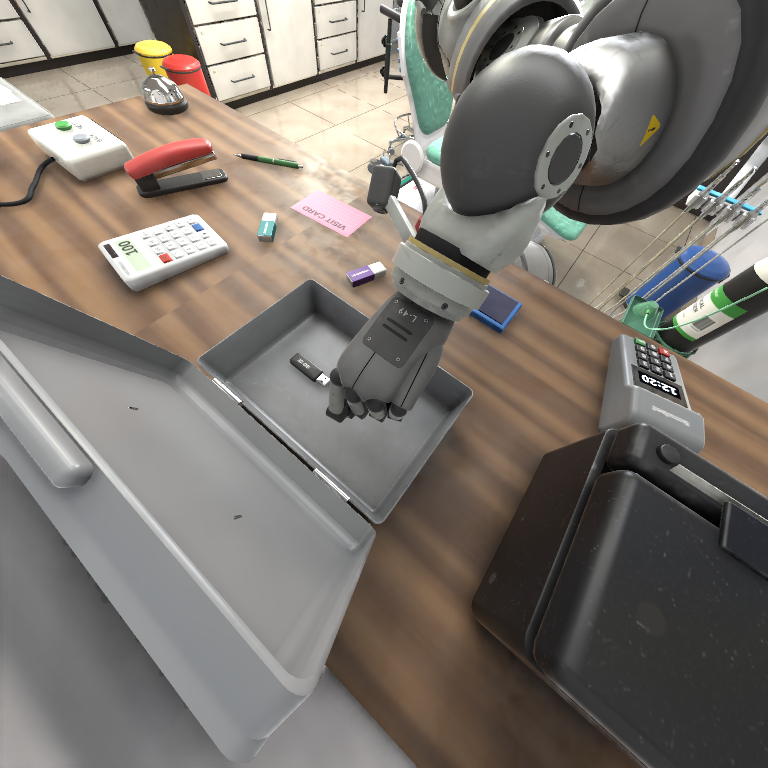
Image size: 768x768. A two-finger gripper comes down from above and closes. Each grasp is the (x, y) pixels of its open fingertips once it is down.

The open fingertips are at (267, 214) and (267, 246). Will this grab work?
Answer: Yes

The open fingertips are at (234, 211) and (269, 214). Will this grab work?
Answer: No

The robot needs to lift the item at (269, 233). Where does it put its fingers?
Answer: [[255, 228], [282, 230]]

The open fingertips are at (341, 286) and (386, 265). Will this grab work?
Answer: Yes

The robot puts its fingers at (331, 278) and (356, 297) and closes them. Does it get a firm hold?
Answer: No

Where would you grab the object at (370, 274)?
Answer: [[348, 267], [380, 286]]

